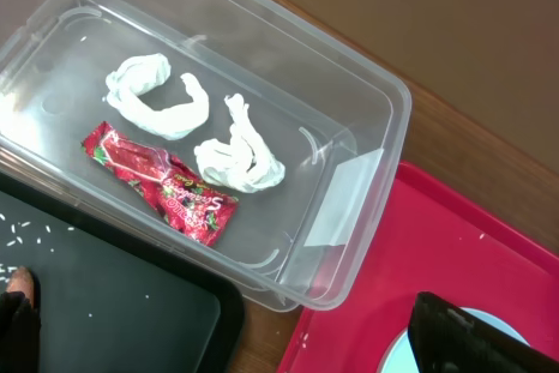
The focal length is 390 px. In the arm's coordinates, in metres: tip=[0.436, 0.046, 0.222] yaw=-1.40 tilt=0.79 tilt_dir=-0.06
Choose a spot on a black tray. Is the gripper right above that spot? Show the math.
Black tray: at (142, 312)
Spot straight below the gripper: (156, 303)
Gap right in the picture ≈ -0.010 m
Gap up in the picture ≈ -0.007 m
Picture right, in the arm's axes = (cos(yaw), sin(yaw)) = (cos(-1.40), sin(-1.40)) = (0.170, -0.985)
Picture up, in the arm's axes = (-sin(yaw), cos(yaw)) = (0.985, 0.170)
Move = gap right × picture right + gap up × picture up = -0.010 × (0.170, -0.985) + (-0.007) × (0.985, 0.170) = (-0.009, 0.009) m
New position = tip + move = (0.436, 0.046) + (-0.009, 0.009) = (0.427, 0.055) m
Distance to move = √((-0.009)² + 0.009²) = 0.013 m
Lined up (within 0.02 m)? 0.013 < 0.02, so yes
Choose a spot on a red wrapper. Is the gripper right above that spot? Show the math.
Red wrapper: at (192, 205)
Spot straight below the gripper: (156, 303)
Gap right in the picture ≈ 0.023 m
Gap up in the picture ≈ 0.077 m
Picture right, in the arm's axes = (cos(yaw), sin(yaw)) = (cos(-1.40), sin(-1.40)) = (0.170, -0.985)
Picture up, in the arm's axes = (-sin(yaw), cos(yaw)) = (0.985, 0.170)
Move = gap right × picture right + gap up × picture up = 0.023 × (0.170, -0.985) + 0.077 × (0.985, 0.170) = (0.080, -0.010) m
New position = tip + move = (0.436, 0.046) + (0.080, -0.010) = (0.516, 0.036) m
Distance to move = √(0.080² + (-0.010)²) = 0.081 m
Lined up (within 0.02 m)? 0.081 ≥ 0.02, so no
